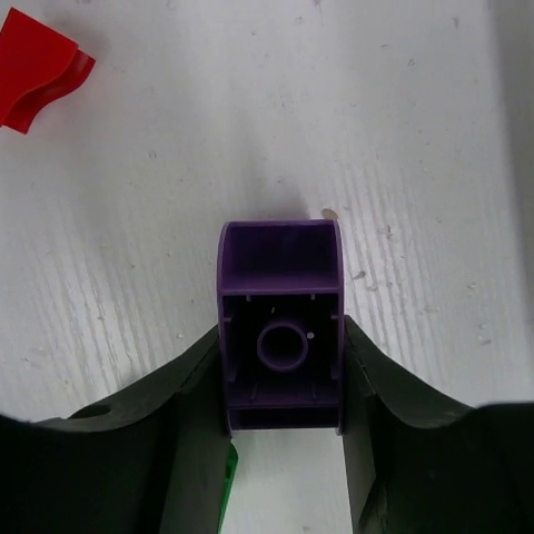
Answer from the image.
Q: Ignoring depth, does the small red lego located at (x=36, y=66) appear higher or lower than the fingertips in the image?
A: higher
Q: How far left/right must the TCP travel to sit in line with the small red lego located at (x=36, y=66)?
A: 7.0 cm to the left
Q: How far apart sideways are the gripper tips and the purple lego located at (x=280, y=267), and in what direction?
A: 0.1 cm to the left
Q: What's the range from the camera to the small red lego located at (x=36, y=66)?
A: 12.3 cm
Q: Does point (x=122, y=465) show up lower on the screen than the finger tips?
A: yes
